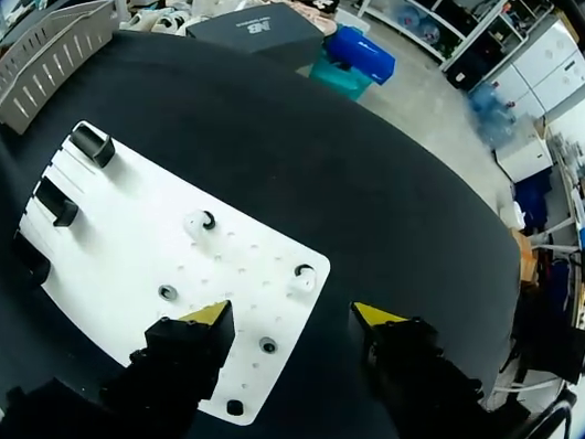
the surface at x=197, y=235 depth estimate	0.160 meters
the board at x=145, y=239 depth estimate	0.151 meters
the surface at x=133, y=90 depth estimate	0.188 meters
